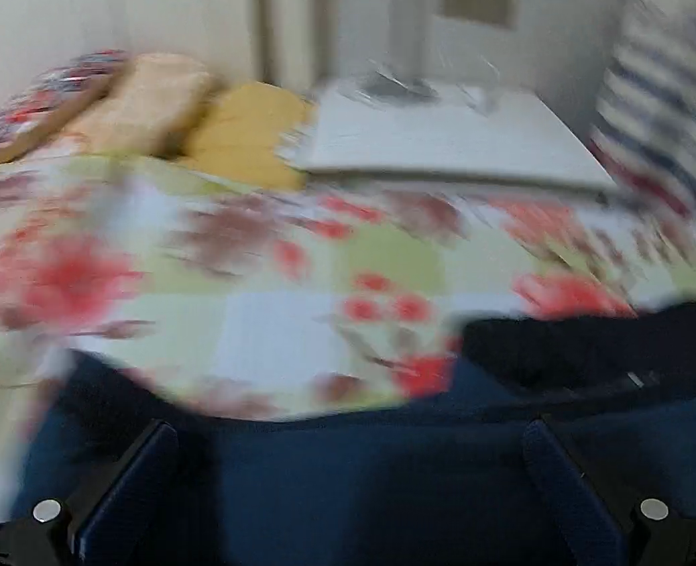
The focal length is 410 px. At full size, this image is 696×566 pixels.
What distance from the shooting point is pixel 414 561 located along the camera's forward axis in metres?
0.08

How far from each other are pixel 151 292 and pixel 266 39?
30.65 inches

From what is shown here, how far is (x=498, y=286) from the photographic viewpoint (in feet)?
0.71

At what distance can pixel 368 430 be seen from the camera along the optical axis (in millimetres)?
104

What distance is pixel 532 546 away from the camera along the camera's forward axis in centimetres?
7.9

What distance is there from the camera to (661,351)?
0.15m

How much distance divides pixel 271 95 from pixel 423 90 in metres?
0.31

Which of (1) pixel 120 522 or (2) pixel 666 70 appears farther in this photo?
(2) pixel 666 70

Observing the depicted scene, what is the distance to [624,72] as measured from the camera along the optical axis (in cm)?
56.8

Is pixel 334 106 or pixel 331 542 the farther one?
pixel 334 106

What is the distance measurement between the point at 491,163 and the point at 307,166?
0.918 ft

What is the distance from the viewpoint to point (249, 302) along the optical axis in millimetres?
208

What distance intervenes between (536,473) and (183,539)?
9.3 cm

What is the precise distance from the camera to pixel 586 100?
0.85 m

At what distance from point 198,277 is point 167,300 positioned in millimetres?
22

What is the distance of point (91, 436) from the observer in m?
0.11

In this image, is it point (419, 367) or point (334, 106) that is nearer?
point (419, 367)

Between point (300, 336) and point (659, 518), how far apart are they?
164 mm

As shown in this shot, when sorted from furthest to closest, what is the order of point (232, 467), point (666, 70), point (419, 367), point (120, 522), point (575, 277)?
point (666, 70), point (575, 277), point (419, 367), point (232, 467), point (120, 522)

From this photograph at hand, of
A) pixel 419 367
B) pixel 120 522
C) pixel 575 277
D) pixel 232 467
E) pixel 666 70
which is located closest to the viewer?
pixel 120 522

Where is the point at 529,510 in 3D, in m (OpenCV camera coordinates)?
(0.045, 0.056, 0.084)

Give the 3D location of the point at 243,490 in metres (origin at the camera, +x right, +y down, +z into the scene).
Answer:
(-0.027, 0.053, 0.095)

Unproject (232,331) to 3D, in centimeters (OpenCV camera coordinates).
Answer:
(-5.6, 2.3, 19.5)
